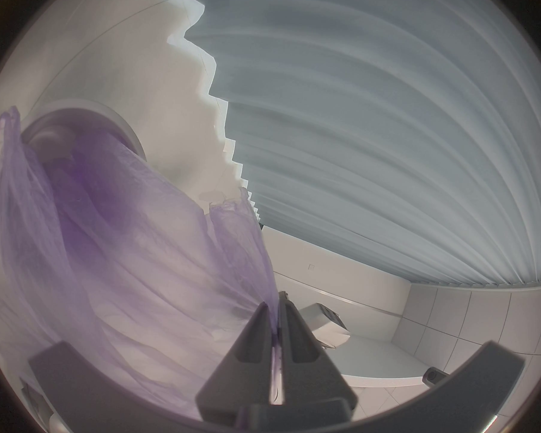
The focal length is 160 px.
The extra depth of the point at (308, 264) over the point at (350, 142) is 155.1 cm.
